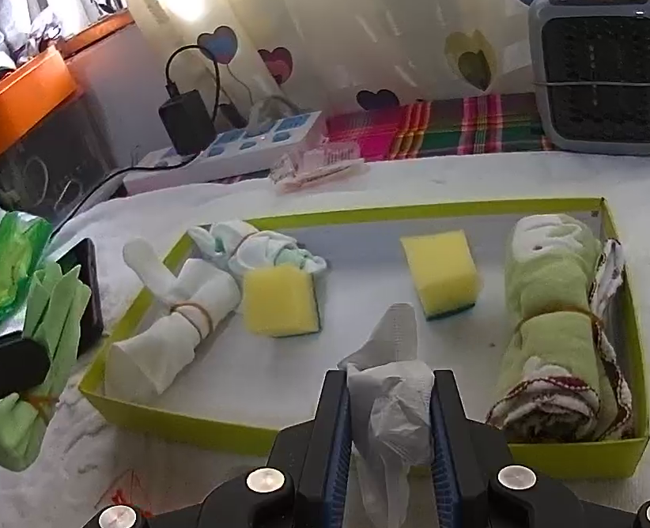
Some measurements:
which farther the surface at (67, 335) or the surface at (619, 111): the surface at (619, 111)
deeper object, the surface at (523, 19) vs the surface at (32, 168): the surface at (32, 168)
the surface at (299, 251) observed depth: 30 cm
the surface at (372, 405) camera distance: 11 cm
